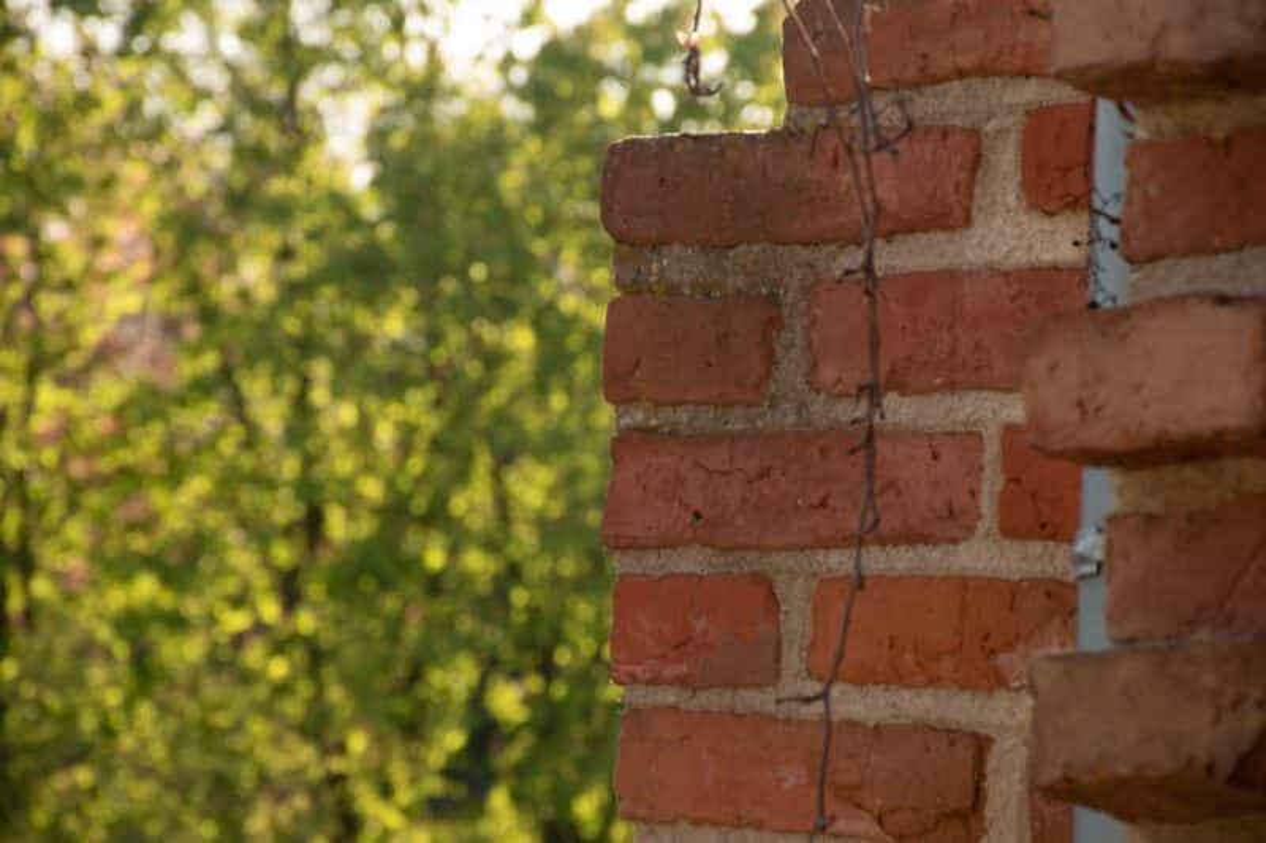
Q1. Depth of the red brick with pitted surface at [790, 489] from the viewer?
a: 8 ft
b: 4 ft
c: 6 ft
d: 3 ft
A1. a: 8 ft

